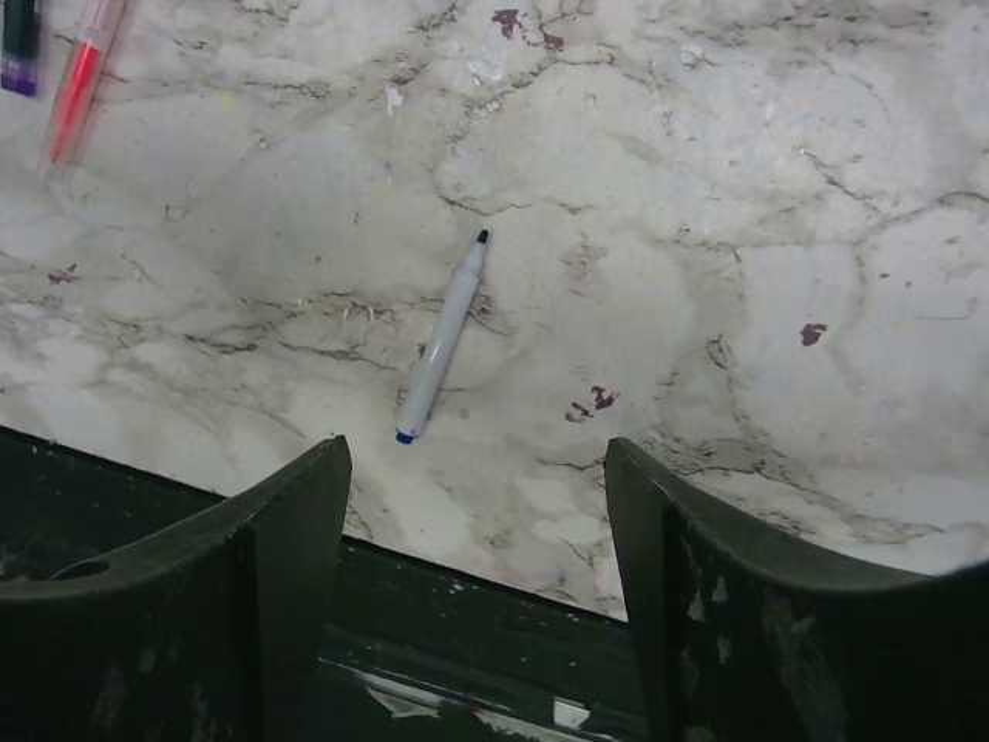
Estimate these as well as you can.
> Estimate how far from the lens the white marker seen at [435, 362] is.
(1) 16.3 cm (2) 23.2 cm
(2)
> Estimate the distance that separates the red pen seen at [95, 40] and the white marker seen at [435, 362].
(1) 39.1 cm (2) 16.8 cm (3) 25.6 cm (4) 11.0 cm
(2)
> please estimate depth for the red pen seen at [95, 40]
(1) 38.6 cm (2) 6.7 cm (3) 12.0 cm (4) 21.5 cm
(4)
